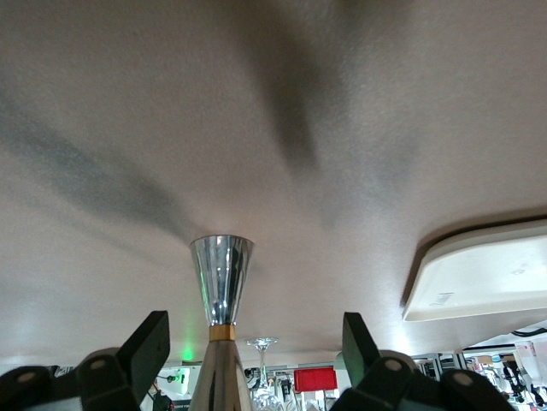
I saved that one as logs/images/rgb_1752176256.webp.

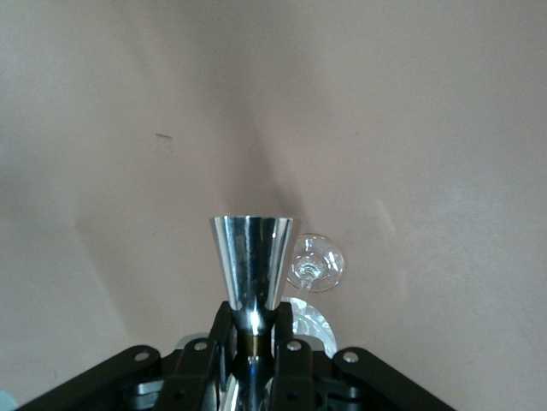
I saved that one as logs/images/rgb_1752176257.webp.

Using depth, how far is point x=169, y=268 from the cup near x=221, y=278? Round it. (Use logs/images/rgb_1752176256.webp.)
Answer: 6 centimeters
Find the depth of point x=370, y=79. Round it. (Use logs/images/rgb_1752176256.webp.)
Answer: 10 centimeters
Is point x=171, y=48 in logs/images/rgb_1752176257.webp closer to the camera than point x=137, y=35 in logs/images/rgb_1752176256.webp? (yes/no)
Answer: no
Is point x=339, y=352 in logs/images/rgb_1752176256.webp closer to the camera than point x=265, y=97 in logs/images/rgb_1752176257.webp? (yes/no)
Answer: no
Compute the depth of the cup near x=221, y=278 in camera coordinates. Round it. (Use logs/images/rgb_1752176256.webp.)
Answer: 19 centimeters
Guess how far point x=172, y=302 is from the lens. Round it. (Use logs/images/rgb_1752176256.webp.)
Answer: 33 centimeters
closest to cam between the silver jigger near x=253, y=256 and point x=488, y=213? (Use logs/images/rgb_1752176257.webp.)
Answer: the silver jigger near x=253, y=256
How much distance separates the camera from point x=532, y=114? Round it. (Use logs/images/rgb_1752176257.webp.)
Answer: 27 centimeters
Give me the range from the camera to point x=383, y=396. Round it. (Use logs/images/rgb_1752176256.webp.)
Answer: 9 centimeters
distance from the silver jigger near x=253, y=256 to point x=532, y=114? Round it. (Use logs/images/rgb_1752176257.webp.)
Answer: 27 centimeters
